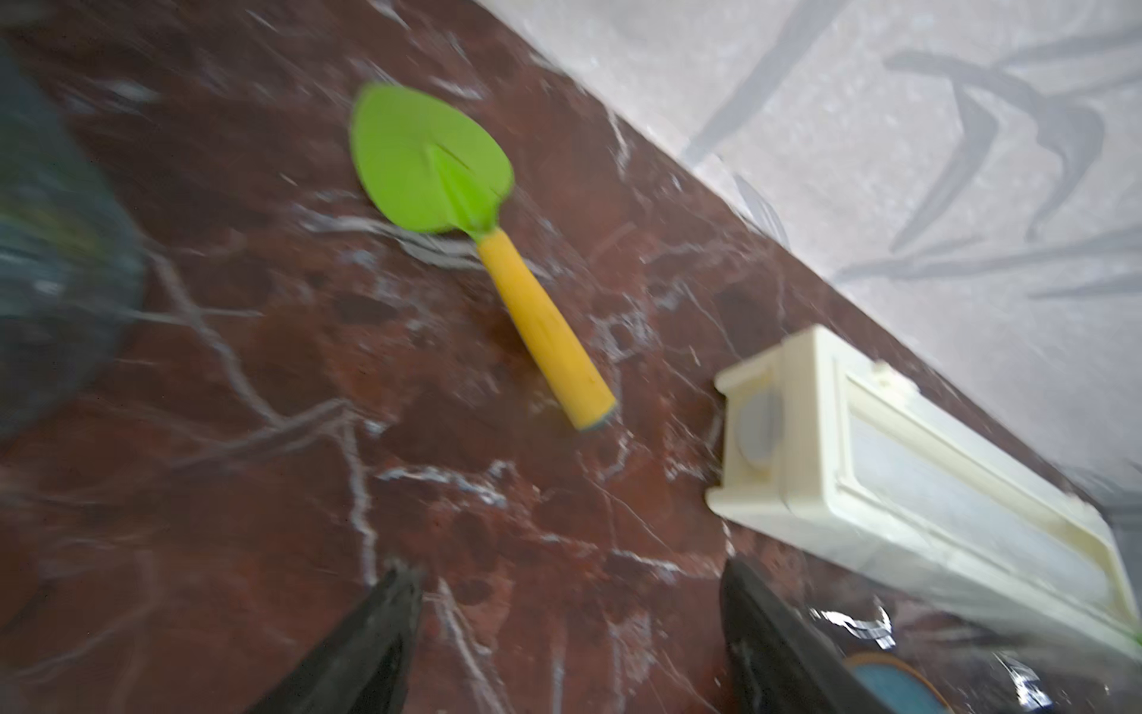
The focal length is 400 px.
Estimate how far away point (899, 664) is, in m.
0.228
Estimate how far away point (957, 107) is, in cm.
28.6
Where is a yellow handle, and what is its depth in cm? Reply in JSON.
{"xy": [580, 390], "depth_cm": 19.5}
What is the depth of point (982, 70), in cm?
26.8
